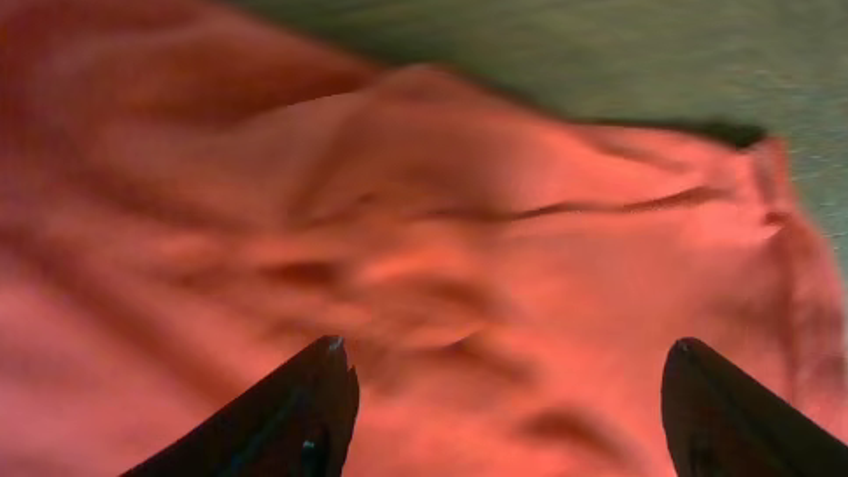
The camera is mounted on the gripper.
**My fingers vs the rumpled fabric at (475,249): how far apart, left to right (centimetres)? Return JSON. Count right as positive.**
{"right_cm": -1}

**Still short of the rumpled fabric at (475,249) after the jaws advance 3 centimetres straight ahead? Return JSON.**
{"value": true}

